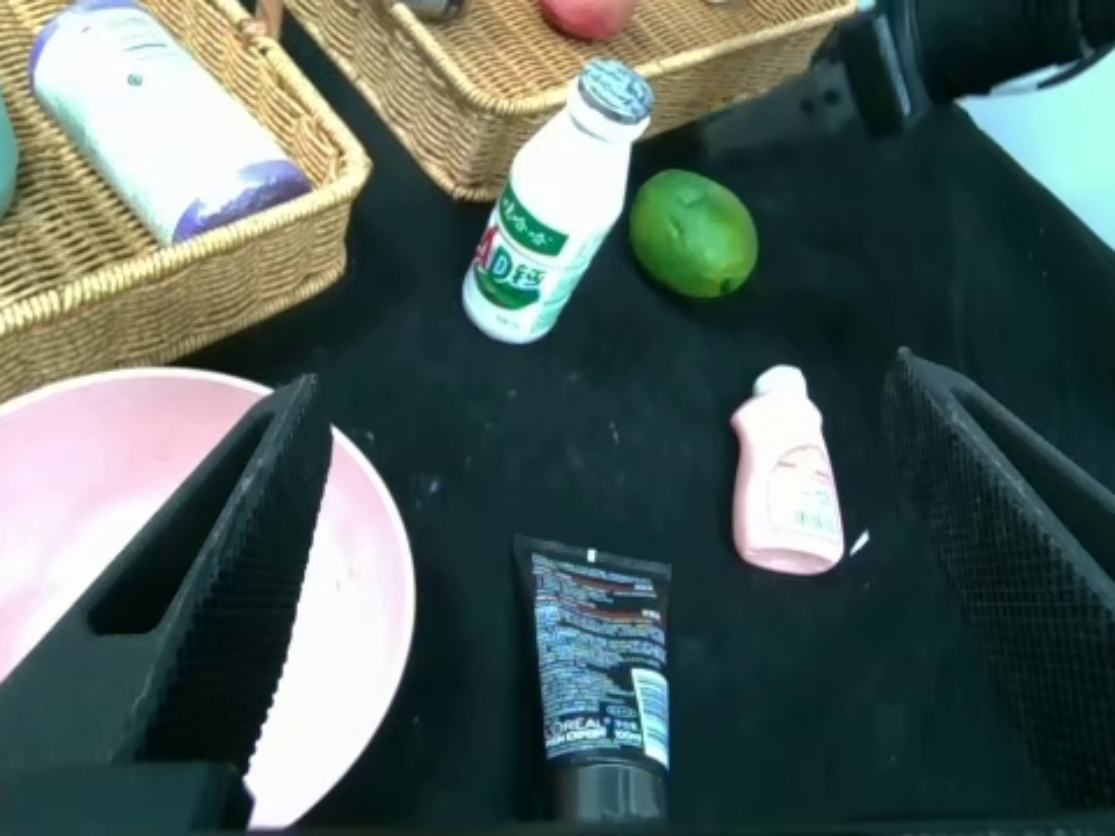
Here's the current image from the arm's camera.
[request] From the viewpoint of the camera, is the pink bowl located at (5, 519) to the right or left of the lime?
[reply] left
[request] Is the lime more than 51 mm wide? Return a boolean.
[reply] true
[request] If the robot picked up the pale pink bottle and carried it to the pink bowl located at (5, 519), would that object end up farther from the camera or closer to it than where it started?
[reply] closer
[request] Does the lime need to move down or up in the image so that it reaches the tube?
[reply] down
